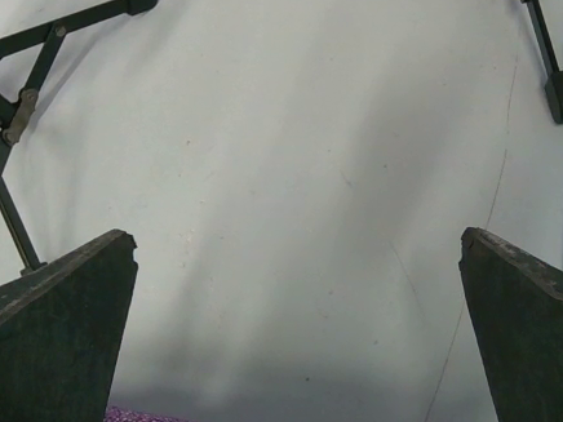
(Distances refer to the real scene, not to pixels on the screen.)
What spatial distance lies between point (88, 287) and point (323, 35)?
0.736ft

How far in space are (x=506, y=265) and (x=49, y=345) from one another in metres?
0.092

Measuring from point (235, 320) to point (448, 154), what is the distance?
0.123m

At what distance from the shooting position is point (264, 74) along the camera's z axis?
0.301 metres

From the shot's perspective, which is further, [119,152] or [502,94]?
[119,152]

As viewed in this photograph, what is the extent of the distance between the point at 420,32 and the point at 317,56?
5.6cm

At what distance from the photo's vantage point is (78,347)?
11.4cm

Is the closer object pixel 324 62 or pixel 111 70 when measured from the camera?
pixel 324 62

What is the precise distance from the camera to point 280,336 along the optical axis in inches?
9.51

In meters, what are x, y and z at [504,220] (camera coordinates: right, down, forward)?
(0.096, 0.004, 0.236)

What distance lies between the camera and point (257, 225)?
0.265 metres

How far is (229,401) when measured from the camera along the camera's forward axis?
23.7 centimetres

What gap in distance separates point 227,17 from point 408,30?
108 mm

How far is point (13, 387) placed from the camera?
89mm

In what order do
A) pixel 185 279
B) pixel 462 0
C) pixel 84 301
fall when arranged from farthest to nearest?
pixel 462 0 > pixel 185 279 > pixel 84 301

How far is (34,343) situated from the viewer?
95mm

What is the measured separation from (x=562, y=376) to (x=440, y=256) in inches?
5.73

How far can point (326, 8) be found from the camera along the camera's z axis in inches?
12.14

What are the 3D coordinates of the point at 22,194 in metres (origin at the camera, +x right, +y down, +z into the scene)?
(-0.143, -0.010, 0.310)

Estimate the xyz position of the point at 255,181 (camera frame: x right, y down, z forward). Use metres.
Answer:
(-0.013, -0.015, 0.275)

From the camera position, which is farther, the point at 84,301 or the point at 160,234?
the point at 160,234

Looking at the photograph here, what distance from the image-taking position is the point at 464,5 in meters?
0.286

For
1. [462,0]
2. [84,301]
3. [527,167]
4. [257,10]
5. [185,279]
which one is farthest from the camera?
[257,10]
